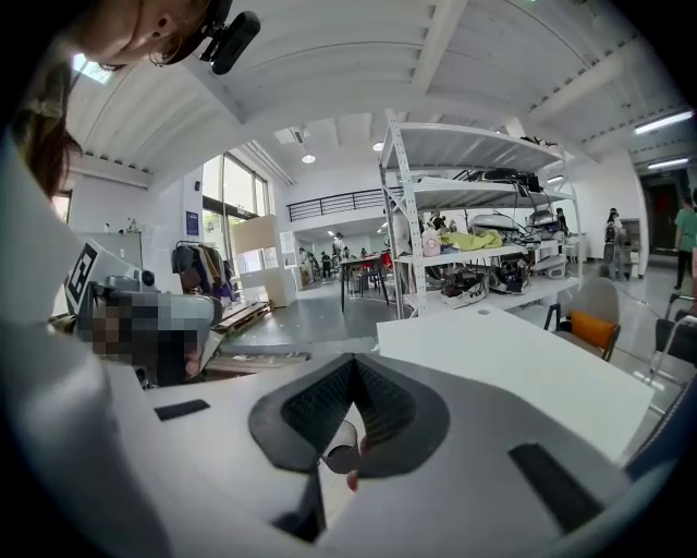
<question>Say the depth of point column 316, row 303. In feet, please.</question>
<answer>Approx. 10.2 feet</answer>
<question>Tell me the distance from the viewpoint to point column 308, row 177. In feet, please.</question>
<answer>Approx. 21.3 feet</answer>
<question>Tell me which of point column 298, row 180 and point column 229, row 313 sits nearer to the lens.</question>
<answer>Point column 229, row 313</answer>
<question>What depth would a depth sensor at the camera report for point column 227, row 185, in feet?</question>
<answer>Approx. 12.2 feet</answer>
